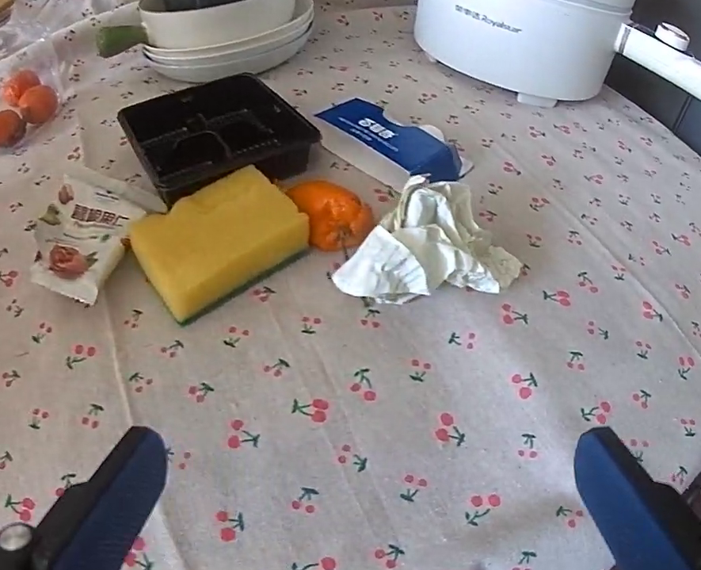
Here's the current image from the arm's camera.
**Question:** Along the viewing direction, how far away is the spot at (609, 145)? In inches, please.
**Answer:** 15.4 inches

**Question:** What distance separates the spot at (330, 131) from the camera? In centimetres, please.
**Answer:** 32.4 centimetres

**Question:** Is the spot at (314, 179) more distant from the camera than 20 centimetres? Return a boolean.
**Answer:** true

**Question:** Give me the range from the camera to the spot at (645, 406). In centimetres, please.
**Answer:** 21.5 centimetres

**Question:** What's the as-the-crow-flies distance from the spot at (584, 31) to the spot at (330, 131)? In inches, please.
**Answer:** 10.0 inches

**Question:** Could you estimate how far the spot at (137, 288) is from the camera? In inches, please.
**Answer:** 10.1 inches

